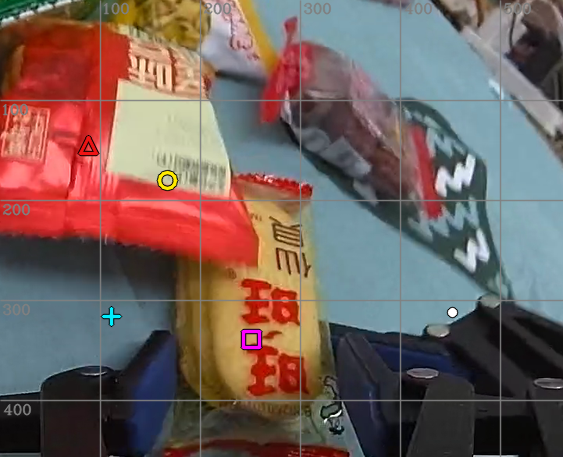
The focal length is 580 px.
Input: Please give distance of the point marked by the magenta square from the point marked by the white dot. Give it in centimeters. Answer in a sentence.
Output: Taking depth into account, the point marked by the magenta square and the point marked by the white dot are 13.1 centimetres apart.
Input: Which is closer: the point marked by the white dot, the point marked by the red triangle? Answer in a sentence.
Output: The point marked by the white dot and the point marked by the red triangle differ in depth, and the closer of them is the point marked by the red triangle.
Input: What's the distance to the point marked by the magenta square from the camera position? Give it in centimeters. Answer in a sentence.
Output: The camera is separated from the point marked by the magenta square by 15.1 centimetres.
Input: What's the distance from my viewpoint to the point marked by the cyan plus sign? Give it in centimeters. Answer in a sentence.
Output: From the lens, the point marked by the cyan plus sign is about 16.6 centimetres away.
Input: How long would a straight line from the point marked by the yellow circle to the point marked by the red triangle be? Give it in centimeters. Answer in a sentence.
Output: Measured in 3D, the distance from the point marked by the yellow circle to the point marked by the red triangle is 2.3 centimetres.
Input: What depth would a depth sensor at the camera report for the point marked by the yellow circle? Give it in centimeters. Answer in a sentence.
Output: The point marked by the yellow circle sits 14.8 centimetres from the camera.
